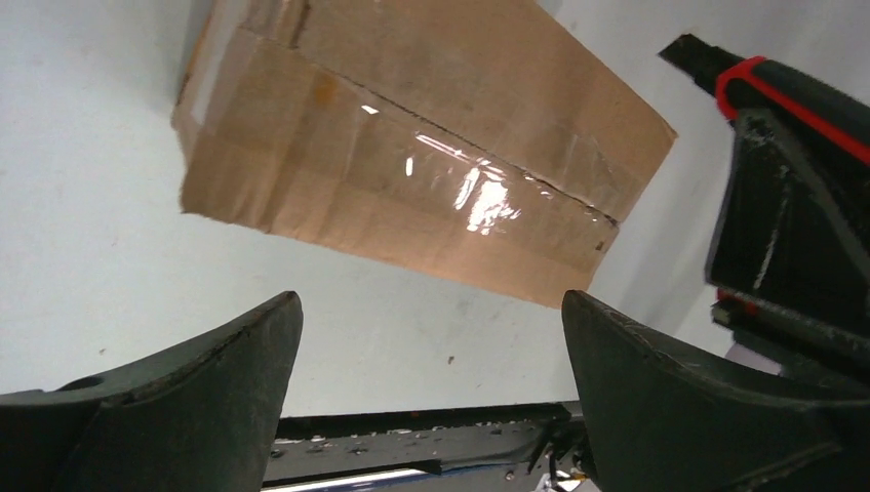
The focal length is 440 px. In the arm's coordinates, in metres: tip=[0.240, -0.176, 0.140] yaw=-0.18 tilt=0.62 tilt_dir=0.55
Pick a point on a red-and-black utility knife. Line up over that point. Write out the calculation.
Red-and-black utility knife: pixel (753, 82)
Where the gripper would land: (414, 281)
Error right in the picture: about 0.145 m
Error up in the picture: about 0.061 m
Picture right, in the arm's axes = (cos(yaw), sin(yaw)) = (cos(-0.18), sin(-0.18)) = (0.984, -0.179)
Picture up, in the arm's axes = (-sin(yaw), cos(yaw)) = (0.179, 0.984)
Move = error right * picture right + error up * picture up = 0.145 * (0.984, -0.179) + 0.061 * (0.179, 0.984) = (0.154, 0.034) m
New position = tip + move = (0.240, -0.176) + (0.154, 0.034) = (0.394, -0.142) m
Length of the move = sqrt(0.154^2 + 0.034^2) = 0.158 m
Lined up already (within 0.02 m)? 0.158 >= 0.02, so no
